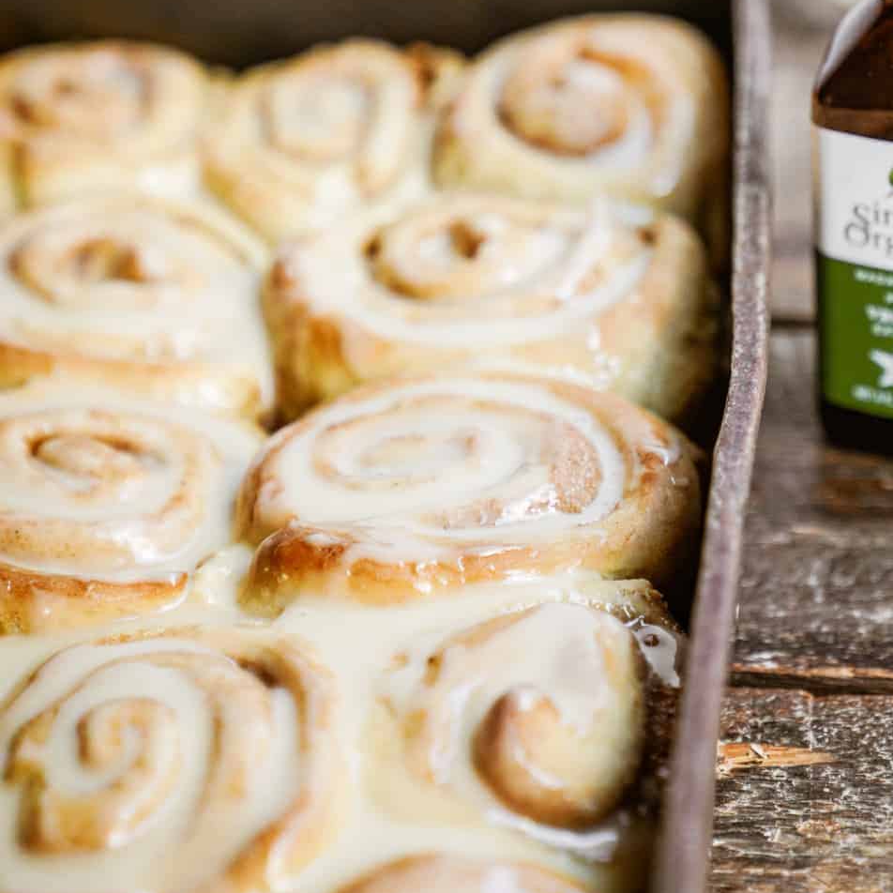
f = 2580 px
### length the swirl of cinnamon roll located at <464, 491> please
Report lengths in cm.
8.5

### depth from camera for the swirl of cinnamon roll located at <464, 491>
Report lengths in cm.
47.9

